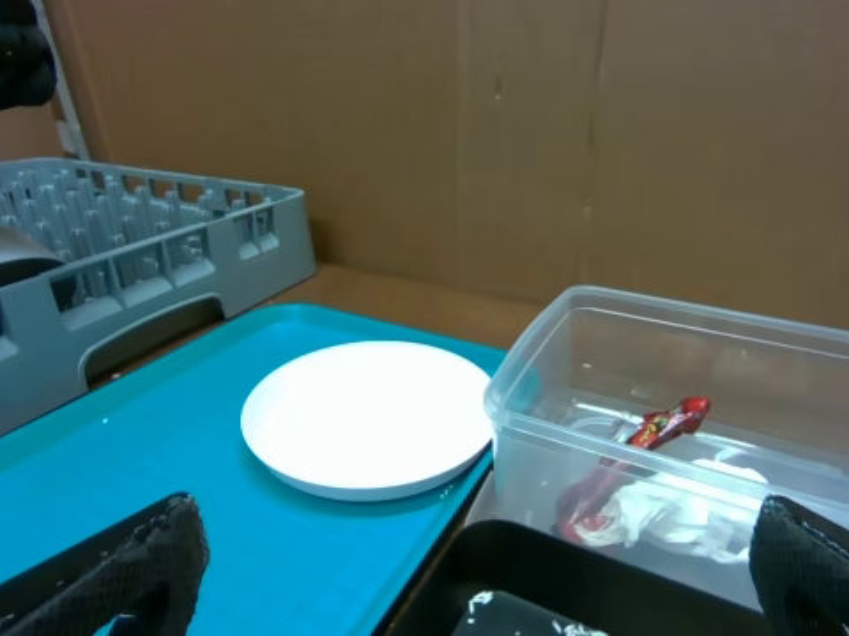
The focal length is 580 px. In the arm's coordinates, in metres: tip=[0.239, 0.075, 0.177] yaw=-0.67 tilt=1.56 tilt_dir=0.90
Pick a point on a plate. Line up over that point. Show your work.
Plate: at (365, 421)
Going straight down, the gripper lands: below the picture
Error right in the picture ≈ -0.077 m
Error up in the picture ≈ 0.278 m
Picture right, in the arm's axes = (cos(yaw), sin(yaw)) = (cos(-0.67), sin(-0.67)) = (0.784, -0.621)
Picture up, in the arm's axes = (-sin(yaw), cos(yaw)) = (0.621, 0.784)
Move = error right × picture right + error up × picture up = -0.077 × (0.784, -0.621) + 0.278 × (0.621, 0.784) = (0.112, 0.266) m
Goal = tip + move = (0.239, 0.075) + (0.112, 0.266) = (0.351, 0.341) m
Length of the move = √(0.112² + 0.266²) = 0.289 m
Lined up already (within 0.02 m)? 0.289 ≥ 0.02, so no
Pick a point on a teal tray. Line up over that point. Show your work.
Teal tray: at (317, 557)
Going straight down, the gripper lands: below the picture
Error right in the picture ≈ -0.082 m
Error up in the picture ≈ 0.158 m
Picture right, in the arm's axes = (cos(yaw), sin(yaw)) = (cos(-0.67), sin(-0.67)) = (0.784, -0.621)
Picture up, in the arm's axes = (-sin(yaw), cos(yaw)) = (0.621, 0.784)
Move = error right × picture right + error up × picture up = -0.082 × (0.784, -0.621) + 0.158 × (0.621, 0.784) = (0.034, 0.175) m
Goal = tip + move = (0.239, 0.075) + (0.034, 0.175) = (0.273, 0.250) m
Length of the move = √(0.034² + 0.175²) = 0.178 m
Lined up already (within 0.02 m)? 0.178 ≥ 0.02, so no
